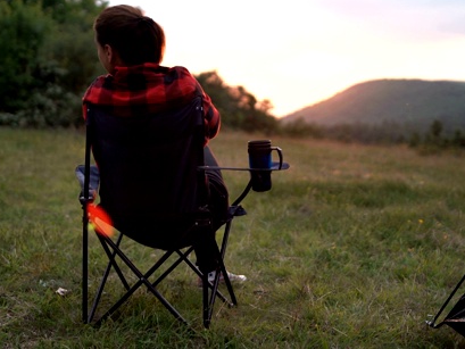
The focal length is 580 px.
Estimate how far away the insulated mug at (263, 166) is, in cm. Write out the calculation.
Edge pixels: (263, 140), (268, 191)
Physical span ≈ 24.0 cm
Apparent span = √((268 - 263)² + (191 - 140)²) = 51 px
Distance = focal length · physical span / apparent span = 580 · 24.0 / 51 = 272.9 cm
